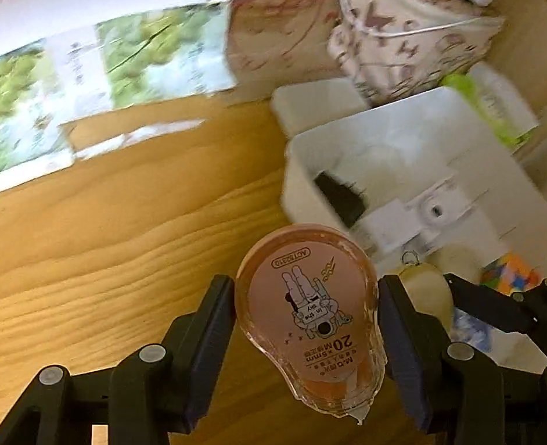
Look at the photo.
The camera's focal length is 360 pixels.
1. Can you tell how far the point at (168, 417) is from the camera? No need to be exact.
68 mm.
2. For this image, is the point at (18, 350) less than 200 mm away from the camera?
No.
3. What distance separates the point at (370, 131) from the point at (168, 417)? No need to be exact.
343 mm.
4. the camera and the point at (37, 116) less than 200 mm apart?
No.
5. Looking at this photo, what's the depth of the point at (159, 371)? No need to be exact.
75 mm.
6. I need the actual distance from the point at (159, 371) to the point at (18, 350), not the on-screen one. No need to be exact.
298 mm.
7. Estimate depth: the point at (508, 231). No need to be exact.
368 mm.
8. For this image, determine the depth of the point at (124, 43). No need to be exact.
344 mm.
